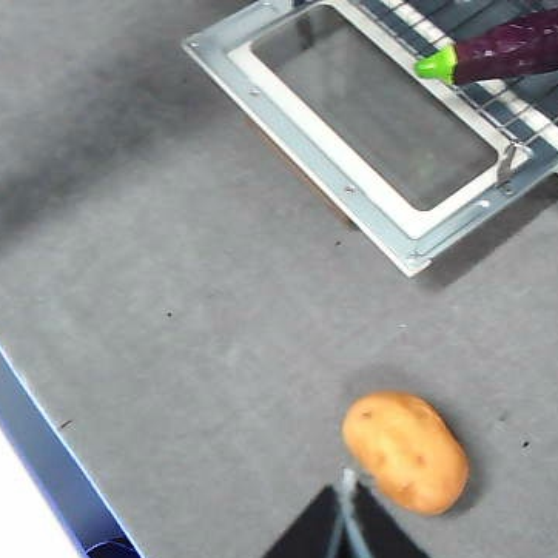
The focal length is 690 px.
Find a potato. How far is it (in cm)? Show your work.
Pixel: (393, 432)
Edges: (367, 396), (449, 506)
Apparent size = sqrt((449 - 367)^2 + (506 - 396)^2) = 137 px
Physical size ≈ 8.8 cm
Distance from the camera = focal length * physical size / apparent size = 690 * 8.8 / 137 = 44.3 cm
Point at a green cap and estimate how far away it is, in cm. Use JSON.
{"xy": [438, 65], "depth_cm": 50.1}
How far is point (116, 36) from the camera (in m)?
0.64
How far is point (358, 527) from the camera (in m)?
0.11
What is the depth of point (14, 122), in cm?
59.9
